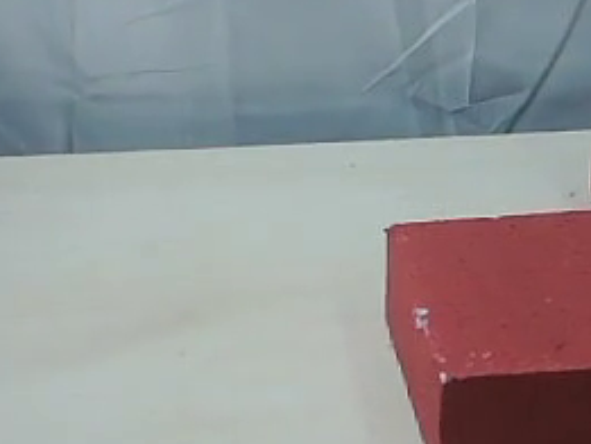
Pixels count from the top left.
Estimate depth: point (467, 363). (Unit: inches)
Approx. 15.3 in
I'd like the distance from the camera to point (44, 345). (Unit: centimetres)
Approx. 49.6 cm
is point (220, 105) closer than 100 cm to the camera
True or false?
True
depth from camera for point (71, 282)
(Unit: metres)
Approx. 0.548 m
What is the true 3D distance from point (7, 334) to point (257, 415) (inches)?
Approx. 5.2 in
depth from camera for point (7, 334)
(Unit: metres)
Approx. 0.504 m
